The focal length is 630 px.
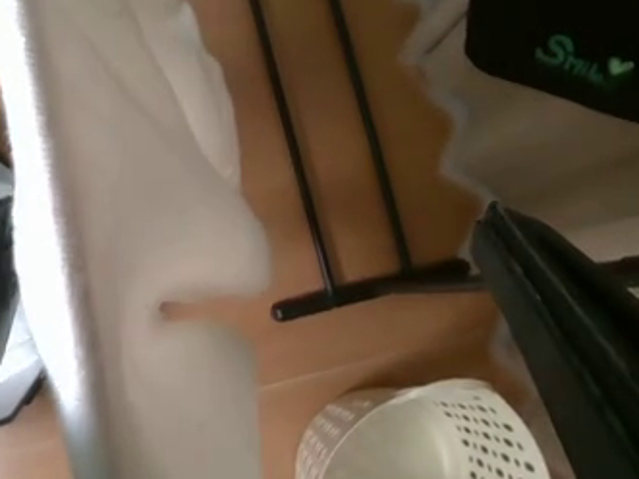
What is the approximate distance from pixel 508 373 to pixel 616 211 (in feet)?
1.523

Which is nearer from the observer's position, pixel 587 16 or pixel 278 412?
pixel 587 16

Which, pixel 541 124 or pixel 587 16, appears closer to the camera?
pixel 587 16

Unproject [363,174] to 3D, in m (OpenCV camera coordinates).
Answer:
(0.084, -0.129, 1.284)

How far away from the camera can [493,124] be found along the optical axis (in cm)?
131.8

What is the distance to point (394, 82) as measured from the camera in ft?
4.298

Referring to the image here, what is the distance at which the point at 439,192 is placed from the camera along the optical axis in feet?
4.330

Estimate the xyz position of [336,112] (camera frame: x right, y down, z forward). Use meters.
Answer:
(0.030, -0.253, 1.278)

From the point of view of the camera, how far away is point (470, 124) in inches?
52.48

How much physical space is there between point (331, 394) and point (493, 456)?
0.307m

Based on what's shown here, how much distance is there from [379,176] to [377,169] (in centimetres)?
1.6

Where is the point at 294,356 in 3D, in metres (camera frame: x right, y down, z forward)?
(-0.052, 0.232, 1.235)

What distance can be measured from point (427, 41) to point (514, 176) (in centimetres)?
32.1

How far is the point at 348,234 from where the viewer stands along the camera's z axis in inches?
50.12

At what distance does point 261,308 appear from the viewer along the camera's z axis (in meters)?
1.218

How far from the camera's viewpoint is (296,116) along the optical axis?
4.133 ft

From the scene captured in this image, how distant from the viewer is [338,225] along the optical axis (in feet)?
4.163

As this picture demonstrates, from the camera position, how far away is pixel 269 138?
4.100 feet

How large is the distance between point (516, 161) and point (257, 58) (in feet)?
1.767

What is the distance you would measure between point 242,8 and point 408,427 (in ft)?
2.962

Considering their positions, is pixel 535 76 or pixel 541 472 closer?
pixel 535 76
